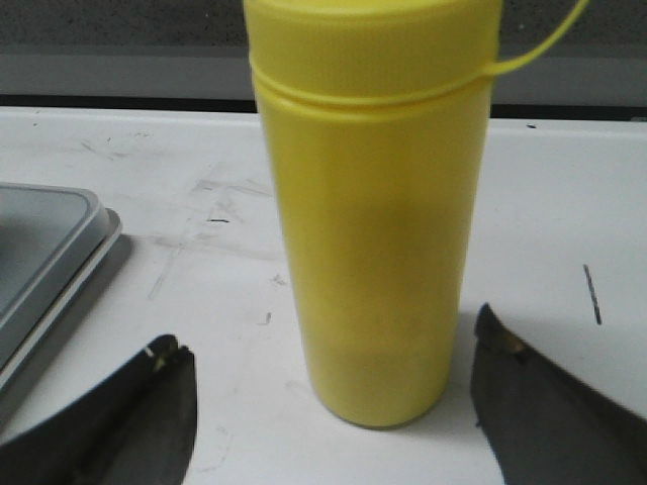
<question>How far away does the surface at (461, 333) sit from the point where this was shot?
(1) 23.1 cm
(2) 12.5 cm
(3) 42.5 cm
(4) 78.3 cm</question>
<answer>(1) 23.1 cm</answer>
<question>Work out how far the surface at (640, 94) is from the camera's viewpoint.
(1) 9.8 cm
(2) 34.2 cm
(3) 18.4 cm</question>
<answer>(2) 34.2 cm</answer>
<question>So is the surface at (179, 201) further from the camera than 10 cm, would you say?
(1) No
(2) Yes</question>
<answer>(2) Yes</answer>
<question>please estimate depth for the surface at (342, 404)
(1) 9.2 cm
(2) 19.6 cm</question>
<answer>(2) 19.6 cm</answer>
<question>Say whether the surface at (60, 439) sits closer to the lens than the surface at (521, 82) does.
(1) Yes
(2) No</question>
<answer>(1) Yes</answer>
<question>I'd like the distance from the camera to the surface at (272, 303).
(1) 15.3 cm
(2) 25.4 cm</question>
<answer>(2) 25.4 cm</answer>
